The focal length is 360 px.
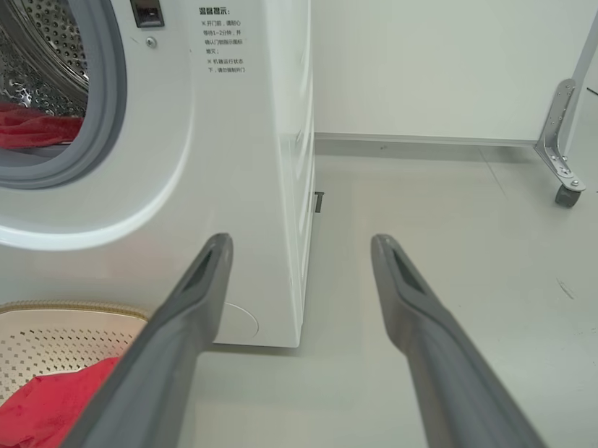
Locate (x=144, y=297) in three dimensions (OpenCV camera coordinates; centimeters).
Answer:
(-20.2, 9.5, 45.5)

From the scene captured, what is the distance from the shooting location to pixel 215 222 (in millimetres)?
368

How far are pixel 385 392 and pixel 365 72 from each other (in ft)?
2.15

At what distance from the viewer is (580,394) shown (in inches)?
18.99

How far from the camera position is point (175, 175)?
33.7 cm

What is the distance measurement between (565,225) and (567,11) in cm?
41.8

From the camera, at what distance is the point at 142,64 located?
0.29 m

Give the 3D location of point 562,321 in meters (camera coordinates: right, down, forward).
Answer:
(0.426, 0.159, 0.577)

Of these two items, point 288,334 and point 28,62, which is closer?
point 288,334

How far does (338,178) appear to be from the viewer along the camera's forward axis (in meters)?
0.92

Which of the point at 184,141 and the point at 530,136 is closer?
the point at 184,141

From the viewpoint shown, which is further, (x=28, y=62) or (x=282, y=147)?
(x=28, y=62)

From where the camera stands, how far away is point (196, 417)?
46.4 cm

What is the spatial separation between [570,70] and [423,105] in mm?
303

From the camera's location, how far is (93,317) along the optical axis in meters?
0.45

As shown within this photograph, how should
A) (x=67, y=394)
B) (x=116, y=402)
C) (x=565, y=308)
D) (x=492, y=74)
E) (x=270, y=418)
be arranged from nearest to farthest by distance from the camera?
(x=116, y=402) → (x=67, y=394) → (x=270, y=418) → (x=565, y=308) → (x=492, y=74)

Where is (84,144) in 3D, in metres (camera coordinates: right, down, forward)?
(-0.204, -0.077, 0.334)

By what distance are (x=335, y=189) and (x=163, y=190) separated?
22.62 inches

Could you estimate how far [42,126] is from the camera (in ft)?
1.36

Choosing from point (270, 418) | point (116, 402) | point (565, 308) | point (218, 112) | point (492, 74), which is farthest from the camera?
point (492, 74)

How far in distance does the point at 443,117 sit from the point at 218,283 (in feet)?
2.93

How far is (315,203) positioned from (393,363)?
0.42 m

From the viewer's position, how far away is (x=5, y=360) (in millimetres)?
452
